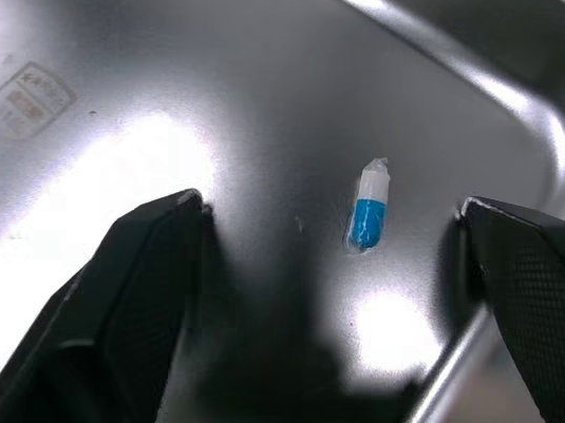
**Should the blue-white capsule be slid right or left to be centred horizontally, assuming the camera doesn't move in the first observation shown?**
Left.

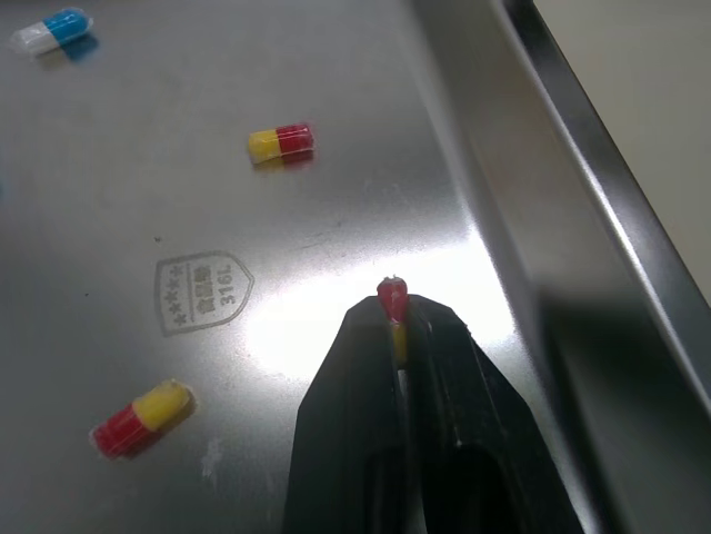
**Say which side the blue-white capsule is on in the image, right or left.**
Left.

